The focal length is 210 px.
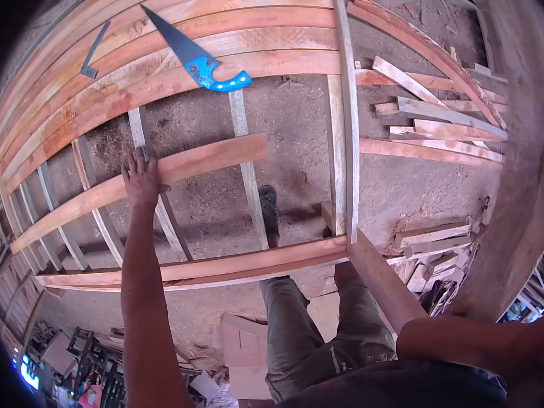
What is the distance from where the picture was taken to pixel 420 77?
0.715m

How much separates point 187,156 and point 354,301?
2.277ft

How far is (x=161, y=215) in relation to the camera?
603mm

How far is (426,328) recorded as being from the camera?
18.5cm

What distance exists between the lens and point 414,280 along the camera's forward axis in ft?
4.211

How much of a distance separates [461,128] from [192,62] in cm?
142.1

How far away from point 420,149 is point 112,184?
1.401 meters

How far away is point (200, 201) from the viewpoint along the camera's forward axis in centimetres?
97.3

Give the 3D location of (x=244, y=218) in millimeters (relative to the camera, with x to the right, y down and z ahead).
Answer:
(-135, 73, 1026)

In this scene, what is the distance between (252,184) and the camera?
607 millimetres

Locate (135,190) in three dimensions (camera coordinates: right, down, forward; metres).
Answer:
(-0.333, -0.034, 0.427)

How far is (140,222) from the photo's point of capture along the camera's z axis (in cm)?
38.7

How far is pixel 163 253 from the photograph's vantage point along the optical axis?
1.023 meters

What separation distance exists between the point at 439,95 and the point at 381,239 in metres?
0.973

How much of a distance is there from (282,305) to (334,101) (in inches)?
24.21

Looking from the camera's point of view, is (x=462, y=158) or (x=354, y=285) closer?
(x=354, y=285)

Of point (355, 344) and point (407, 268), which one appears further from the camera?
point (407, 268)

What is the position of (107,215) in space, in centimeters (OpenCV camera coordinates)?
(-65.1, 3.7, 62.7)

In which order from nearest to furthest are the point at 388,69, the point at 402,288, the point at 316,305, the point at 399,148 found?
the point at 402,288 < the point at 388,69 < the point at 399,148 < the point at 316,305

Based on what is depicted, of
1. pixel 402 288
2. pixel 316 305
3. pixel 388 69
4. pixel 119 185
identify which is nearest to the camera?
pixel 402 288

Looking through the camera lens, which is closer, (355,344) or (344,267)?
(355,344)

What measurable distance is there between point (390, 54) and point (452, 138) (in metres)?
0.659

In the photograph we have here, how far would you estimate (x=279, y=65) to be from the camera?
457 millimetres
